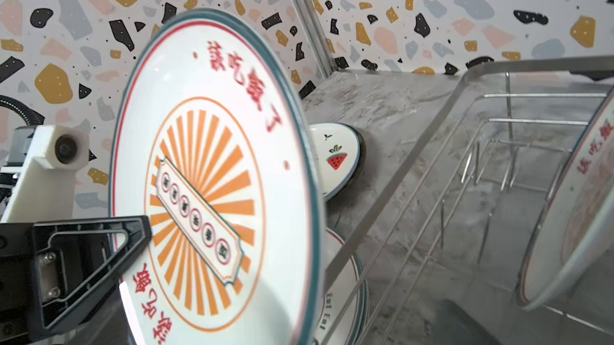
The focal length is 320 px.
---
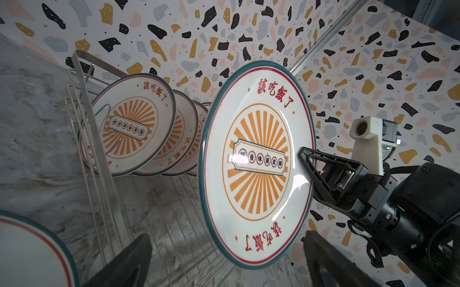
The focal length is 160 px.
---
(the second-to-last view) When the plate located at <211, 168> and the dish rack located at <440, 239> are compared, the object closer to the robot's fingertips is the plate.
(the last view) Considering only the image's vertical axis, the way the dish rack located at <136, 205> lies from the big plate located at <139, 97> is down.
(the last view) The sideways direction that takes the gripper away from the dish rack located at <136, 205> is right.
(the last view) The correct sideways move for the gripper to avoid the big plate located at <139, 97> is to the right.
